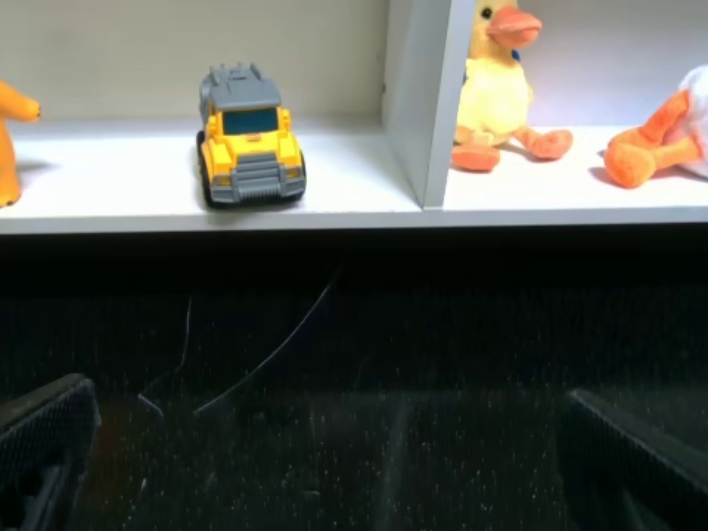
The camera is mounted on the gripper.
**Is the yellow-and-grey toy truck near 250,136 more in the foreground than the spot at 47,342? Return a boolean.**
true

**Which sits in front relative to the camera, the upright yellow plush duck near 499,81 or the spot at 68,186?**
Looks like the spot at 68,186.

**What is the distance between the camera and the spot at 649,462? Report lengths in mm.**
Roughly 78 mm.

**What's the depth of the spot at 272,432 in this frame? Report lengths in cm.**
It's 26.7 cm away.

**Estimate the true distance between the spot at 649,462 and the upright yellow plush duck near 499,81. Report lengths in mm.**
331 mm

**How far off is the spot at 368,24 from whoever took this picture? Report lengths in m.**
Looks like 0.412 m.

